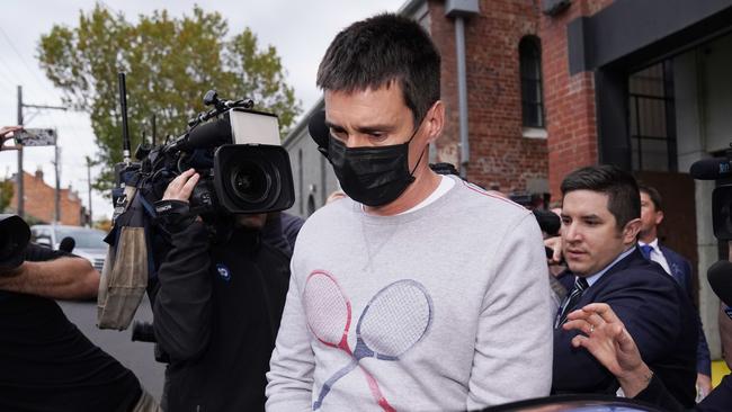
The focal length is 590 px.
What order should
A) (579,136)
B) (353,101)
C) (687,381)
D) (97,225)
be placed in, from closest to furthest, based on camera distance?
(353,101) < (687,381) < (579,136) < (97,225)

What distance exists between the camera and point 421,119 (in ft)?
4.95

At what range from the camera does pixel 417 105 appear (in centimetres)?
148

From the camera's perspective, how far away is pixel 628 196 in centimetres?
262

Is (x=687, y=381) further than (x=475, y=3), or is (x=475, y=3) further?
(x=475, y=3)

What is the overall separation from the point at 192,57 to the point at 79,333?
19.3 metres

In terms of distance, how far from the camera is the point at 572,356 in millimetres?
1923

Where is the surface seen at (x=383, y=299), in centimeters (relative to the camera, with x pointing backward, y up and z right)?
(-140, -22, 4)

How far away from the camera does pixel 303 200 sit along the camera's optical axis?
2245 centimetres

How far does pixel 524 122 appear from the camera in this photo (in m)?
10.9

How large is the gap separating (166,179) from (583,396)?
198 centimetres

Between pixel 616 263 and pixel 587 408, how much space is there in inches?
60.9

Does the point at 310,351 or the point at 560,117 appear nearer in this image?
the point at 310,351

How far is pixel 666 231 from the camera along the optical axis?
6.22m

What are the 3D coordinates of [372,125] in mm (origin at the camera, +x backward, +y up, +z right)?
(-1456, 200, 15)

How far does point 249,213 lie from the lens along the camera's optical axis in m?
2.23

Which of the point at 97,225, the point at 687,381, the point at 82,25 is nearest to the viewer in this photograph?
the point at 687,381

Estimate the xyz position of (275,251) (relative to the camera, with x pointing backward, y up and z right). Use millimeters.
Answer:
(-2592, -201, -400)

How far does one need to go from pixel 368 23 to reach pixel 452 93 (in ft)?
27.7

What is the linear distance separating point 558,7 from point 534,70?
5.63m

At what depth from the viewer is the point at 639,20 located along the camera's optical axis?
16.0 ft

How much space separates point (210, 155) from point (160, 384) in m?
3.89

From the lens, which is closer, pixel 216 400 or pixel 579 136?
pixel 216 400
